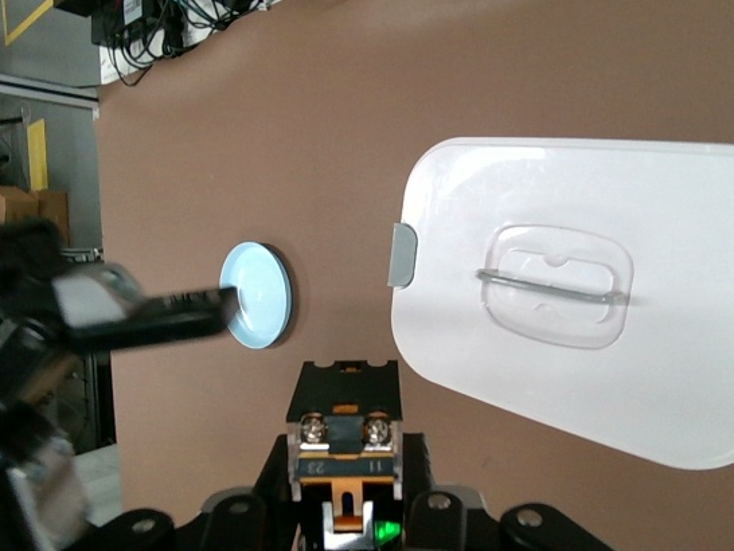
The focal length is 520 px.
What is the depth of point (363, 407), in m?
0.125
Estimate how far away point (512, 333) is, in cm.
45.3
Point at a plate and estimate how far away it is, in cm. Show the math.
Pixel: (254, 270)
Edges: (247, 242), (267, 346)
Size in pixels = sqrt((267 - 247)^2 + (346 - 242)^2) = 106 px
Actual size: about 18.1 cm
Distance = focal length * actual size / size in pixels = 520 * 18.1 / 106 = 88.8 cm
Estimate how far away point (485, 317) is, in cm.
46.7
